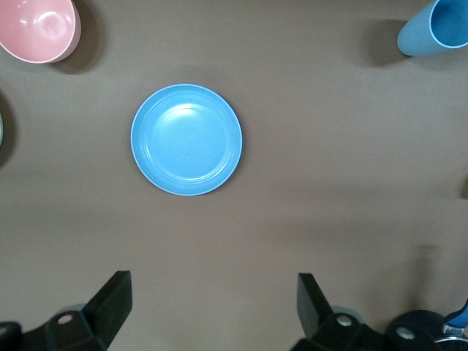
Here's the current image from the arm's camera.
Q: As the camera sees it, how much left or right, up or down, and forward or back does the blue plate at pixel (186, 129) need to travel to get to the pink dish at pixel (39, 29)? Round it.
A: 24 cm to the left, 17 cm up, 4 cm back
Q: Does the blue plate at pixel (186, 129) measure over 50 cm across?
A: no
